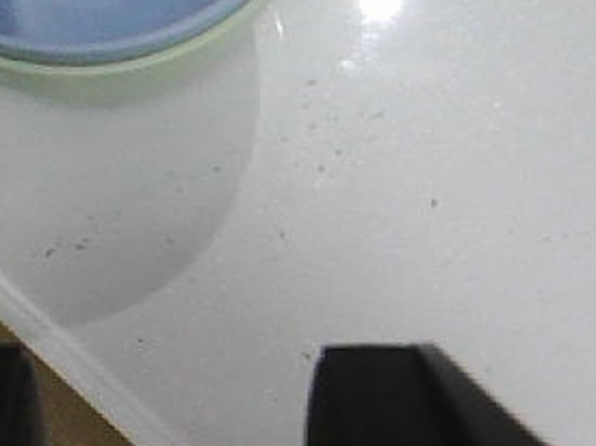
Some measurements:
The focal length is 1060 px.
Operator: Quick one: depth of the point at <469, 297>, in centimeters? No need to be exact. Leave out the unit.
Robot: 32
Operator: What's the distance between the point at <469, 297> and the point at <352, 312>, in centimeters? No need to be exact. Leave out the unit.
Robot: 3
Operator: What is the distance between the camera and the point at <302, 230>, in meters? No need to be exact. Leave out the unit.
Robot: 0.32
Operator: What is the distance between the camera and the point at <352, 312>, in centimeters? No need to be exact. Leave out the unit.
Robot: 31
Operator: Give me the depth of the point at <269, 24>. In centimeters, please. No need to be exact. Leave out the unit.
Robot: 34
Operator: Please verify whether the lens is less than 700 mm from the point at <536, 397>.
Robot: Yes
